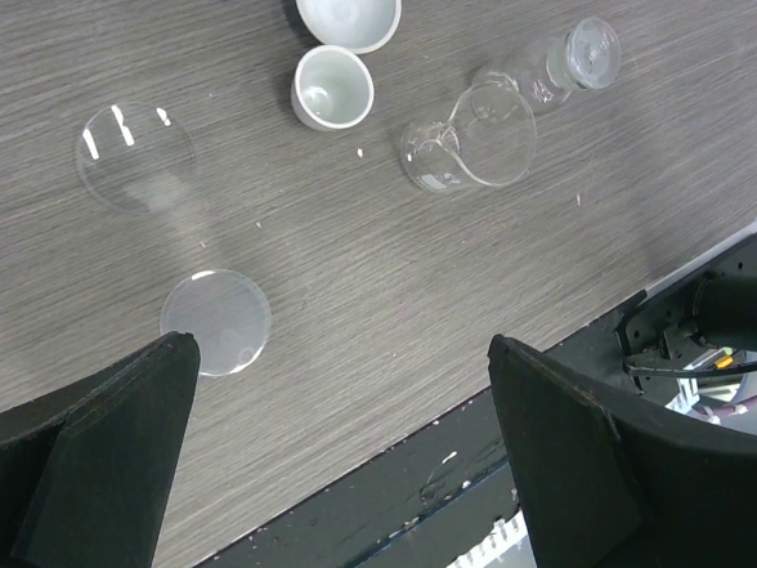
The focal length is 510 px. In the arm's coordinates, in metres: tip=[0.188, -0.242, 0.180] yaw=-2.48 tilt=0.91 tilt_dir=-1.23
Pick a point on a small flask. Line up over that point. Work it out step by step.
Small flask: pixel (556, 66)
Spot straight below the gripper: (242, 307)
Gap right in the image ≈ 0.162 m
Gap up in the image ≈ 0.138 m
Image right, in the arm's axes = (cos(yaw), sin(yaw)) = (cos(-2.48), sin(-2.48)) = (-0.789, -0.614)
Image up, in the arm's axes = (-sin(yaw), cos(yaw)) = (0.614, -0.789)
Move = gap right × image right + gap up × image up = 0.162 × (-0.789, -0.614) + 0.138 × (0.614, -0.789) = (-0.043, -0.208) m
New position = tip + move = (0.188, -0.242) + (-0.043, -0.208) = (0.145, -0.450) m
Distance to move = √((-0.043)² + (-0.208)²) = 0.212 m
Lined up before the move (within 0.02 m)? 0.212 ≥ 0.02, so no
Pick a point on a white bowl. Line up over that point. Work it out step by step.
White bowl: pixel (350, 10)
Spot straight below the gripper: (242, 307)
Gap right in the image ≈ 0.063 m
Gap up in the image ≈ 0.178 m
Image right, in the arm's axes = (cos(yaw), sin(yaw)) = (cos(-2.48), sin(-2.48)) = (-0.789, -0.614)
Image up, in the arm's axes = (-sin(yaw), cos(yaw)) = (0.614, -0.789)
Move = gap right × image right + gap up × image up = 0.063 × (-0.789, -0.614) + 0.178 × (0.614, -0.789) = (0.060, -0.179) m
New position = tip + move = (0.188, -0.242) + (0.060, -0.179) = (0.248, -0.421) m
Distance to move = √(0.060² + (-0.179)²) = 0.189 m
Lined up before the move (within 0.02 m)? 0.189 ≥ 0.02, so no
